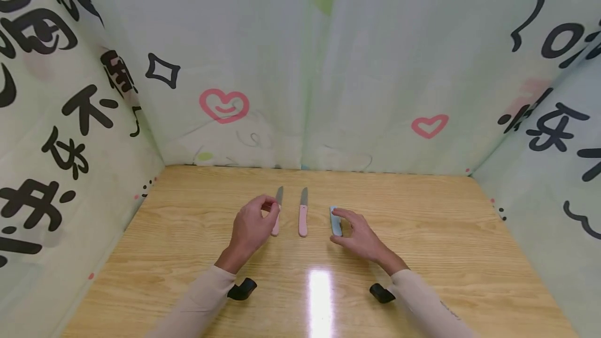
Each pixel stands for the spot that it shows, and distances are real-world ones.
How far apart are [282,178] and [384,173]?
330 millimetres

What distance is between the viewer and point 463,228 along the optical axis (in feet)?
1.963

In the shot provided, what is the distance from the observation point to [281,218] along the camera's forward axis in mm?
613

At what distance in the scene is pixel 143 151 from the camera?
2.041 ft

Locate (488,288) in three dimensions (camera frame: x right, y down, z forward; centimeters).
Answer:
(42.7, 29.0, 49.7)

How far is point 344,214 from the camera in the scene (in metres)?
0.540

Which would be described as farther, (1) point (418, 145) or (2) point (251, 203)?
(1) point (418, 145)

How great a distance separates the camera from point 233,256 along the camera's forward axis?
1.288 ft

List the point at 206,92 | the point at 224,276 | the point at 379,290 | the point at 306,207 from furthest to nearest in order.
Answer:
1. the point at 306,207
2. the point at 206,92
3. the point at 379,290
4. the point at 224,276

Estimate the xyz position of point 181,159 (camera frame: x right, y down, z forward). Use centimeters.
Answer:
(-35.3, -3.1, 73.1)

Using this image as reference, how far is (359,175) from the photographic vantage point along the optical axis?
73.1 cm

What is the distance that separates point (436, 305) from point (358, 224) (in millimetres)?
194

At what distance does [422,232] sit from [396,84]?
411mm

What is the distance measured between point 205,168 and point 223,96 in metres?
0.286

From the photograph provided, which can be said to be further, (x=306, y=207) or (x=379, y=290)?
(x=306, y=207)

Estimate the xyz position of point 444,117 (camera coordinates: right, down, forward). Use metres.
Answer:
(0.379, -0.141, 0.572)

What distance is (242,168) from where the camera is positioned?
0.749 meters

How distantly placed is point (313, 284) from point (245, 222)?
9.19 inches

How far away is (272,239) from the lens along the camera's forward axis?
22.43 inches

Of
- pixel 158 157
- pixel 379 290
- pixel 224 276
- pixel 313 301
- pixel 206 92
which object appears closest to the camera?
pixel 224 276

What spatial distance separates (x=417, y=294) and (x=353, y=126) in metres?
0.423

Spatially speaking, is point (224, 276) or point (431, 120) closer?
point (224, 276)

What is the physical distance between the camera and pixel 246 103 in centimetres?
59.0
